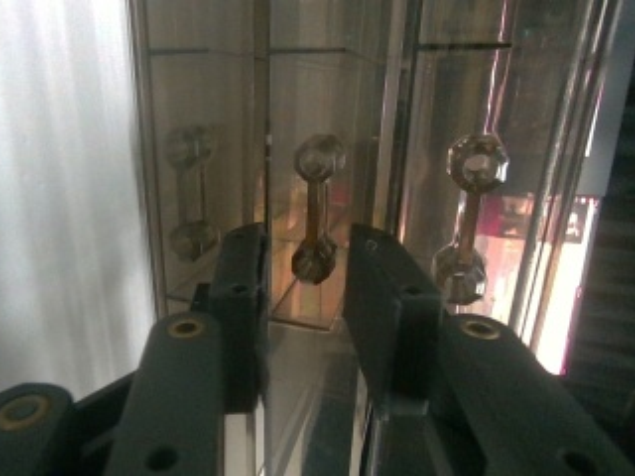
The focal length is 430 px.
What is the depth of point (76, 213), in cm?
10.1
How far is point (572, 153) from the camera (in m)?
0.09
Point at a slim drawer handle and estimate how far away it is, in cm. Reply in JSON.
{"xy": [314, 211], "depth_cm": 9.2}
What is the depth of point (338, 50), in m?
0.10
